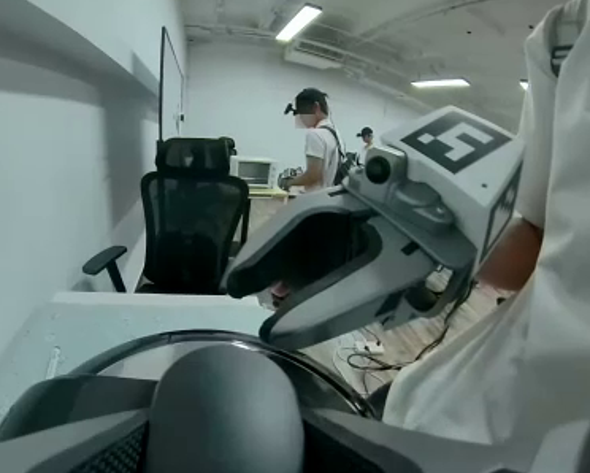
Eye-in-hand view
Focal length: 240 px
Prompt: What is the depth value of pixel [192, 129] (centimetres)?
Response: ~409 centimetres

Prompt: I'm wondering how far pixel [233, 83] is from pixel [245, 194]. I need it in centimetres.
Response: ~414 centimetres

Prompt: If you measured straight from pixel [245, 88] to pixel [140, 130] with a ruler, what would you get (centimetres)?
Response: ~321 centimetres

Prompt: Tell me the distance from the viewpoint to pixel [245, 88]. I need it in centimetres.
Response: ~424 centimetres

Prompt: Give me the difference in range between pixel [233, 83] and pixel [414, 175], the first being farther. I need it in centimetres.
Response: ~401 centimetres

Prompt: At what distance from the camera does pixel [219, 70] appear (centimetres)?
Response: ~405 centimetres

